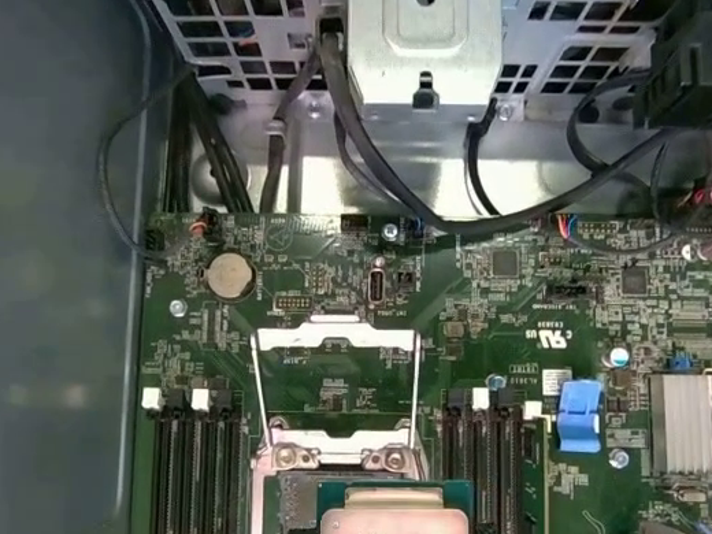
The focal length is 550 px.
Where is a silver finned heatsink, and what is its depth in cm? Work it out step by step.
Position in the image: (708, 423)
Endpoints: (710, 374), (710, 473)
Apparent size = 473 - 374 = 99 px
Real size: about 4.1 cm
Distance = focal length * real size / apparent size = 550 * 4.1 / 99 = 22.8 cm
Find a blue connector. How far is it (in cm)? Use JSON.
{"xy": [583, 412], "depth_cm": 23.3}
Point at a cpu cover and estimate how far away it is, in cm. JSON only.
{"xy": [336, 336], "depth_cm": 24.0}
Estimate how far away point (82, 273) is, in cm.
20.0
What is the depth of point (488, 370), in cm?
23.9
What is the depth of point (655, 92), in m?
0.191
